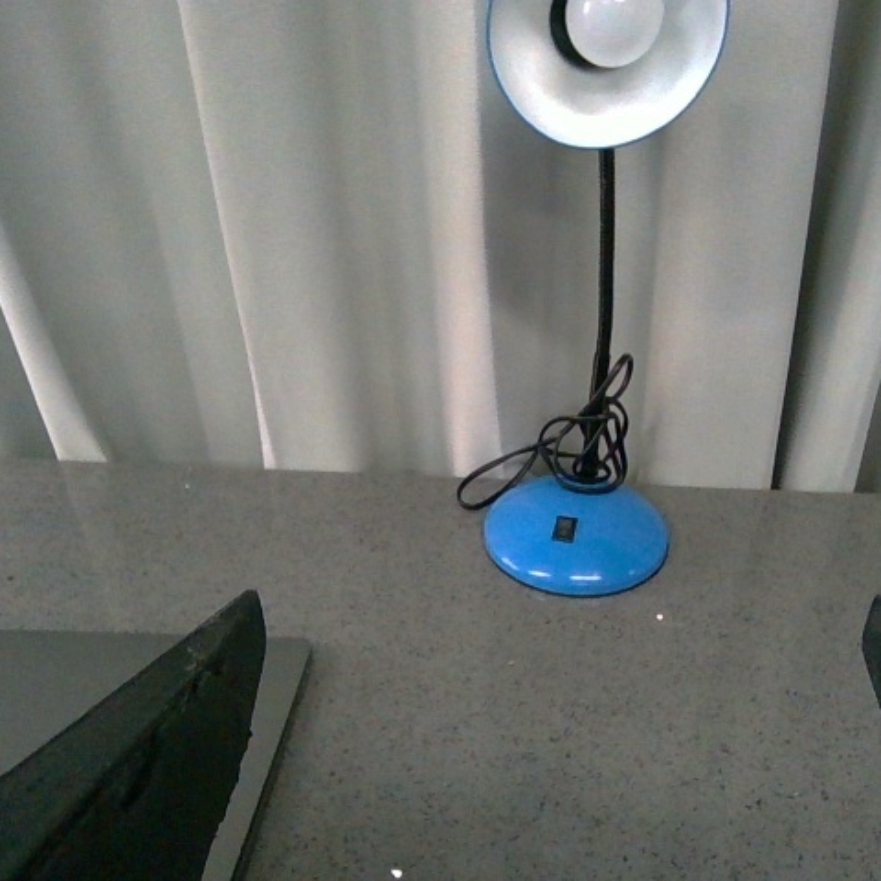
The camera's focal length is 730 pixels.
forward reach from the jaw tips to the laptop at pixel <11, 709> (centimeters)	20
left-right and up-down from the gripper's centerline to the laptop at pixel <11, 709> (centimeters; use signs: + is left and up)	[28, -26]
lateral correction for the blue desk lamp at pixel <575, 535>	right
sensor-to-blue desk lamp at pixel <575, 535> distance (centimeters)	52
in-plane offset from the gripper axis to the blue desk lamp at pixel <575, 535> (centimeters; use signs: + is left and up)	[-5, -24]
